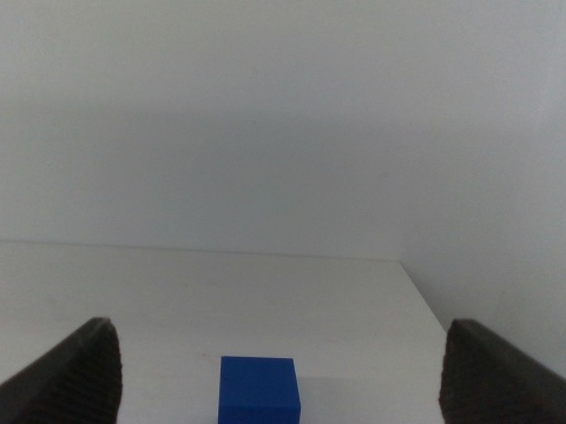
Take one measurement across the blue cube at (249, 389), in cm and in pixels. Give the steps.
Actual size ≈ 5.0 cm
Edge pixels: (219, 389), (297, 389)
Size in the image = 297 - 219 = 78 px
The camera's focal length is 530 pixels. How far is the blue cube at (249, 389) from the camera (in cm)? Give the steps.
Distance from the camera = focal length * actual size / size in the image = 530 * 5.0 / 78 = 34.0 cm
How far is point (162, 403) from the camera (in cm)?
39.3
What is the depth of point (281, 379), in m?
0.35
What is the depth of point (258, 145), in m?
0.64
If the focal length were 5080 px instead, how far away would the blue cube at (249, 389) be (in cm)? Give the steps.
Distance from the camera = focal length * actual size / size in the image = 5080 * 5.0 / 78 = 325.6 cm
